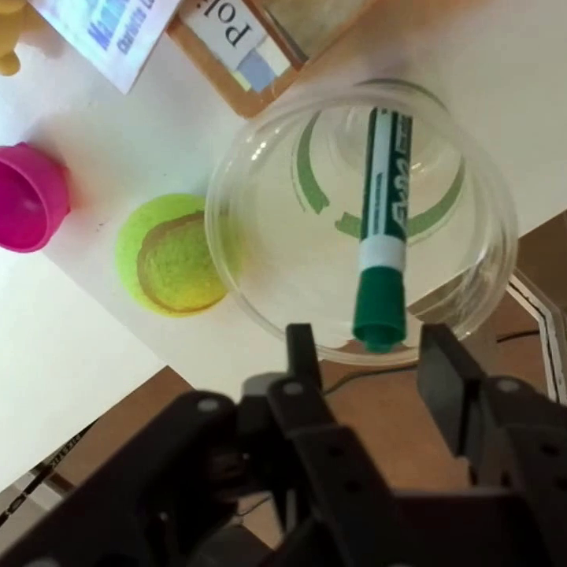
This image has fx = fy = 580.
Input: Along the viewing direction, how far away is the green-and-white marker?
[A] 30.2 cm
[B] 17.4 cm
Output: B
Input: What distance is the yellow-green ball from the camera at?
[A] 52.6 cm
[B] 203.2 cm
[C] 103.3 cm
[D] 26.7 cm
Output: D
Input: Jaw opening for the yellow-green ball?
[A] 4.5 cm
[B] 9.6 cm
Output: A
